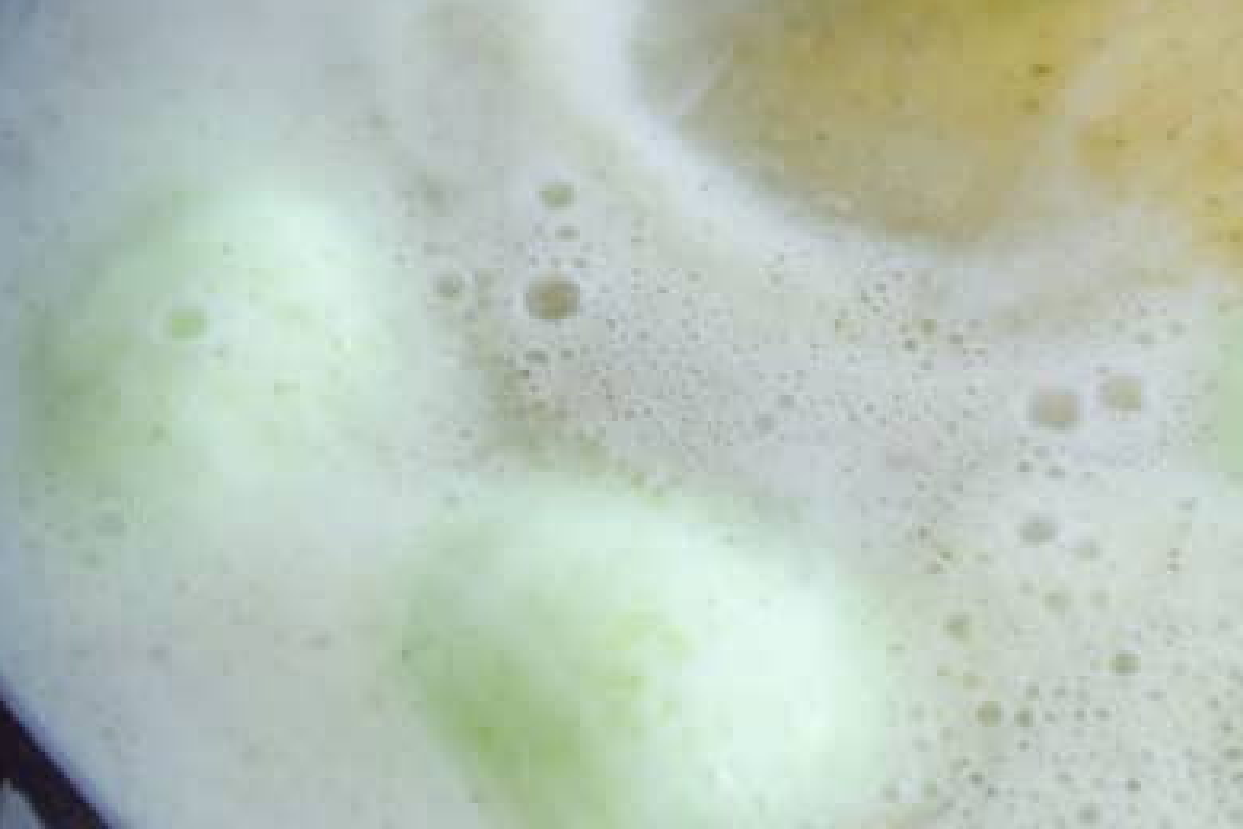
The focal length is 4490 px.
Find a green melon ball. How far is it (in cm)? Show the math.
Pixel: (651, 687)
Opposite edges: (419, 581), (887, 782)
Apparent size = sqrt((887 - 419)^2 + (782 - 581)^2) = 509 px
Actual size ≈ 4.8 cm
Depth = focal length * actual size / apparent size = 4490 * 4.8 / 509 = 42.3 cm
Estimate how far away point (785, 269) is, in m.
0.48
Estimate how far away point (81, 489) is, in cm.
44.3
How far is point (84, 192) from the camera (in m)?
0.48
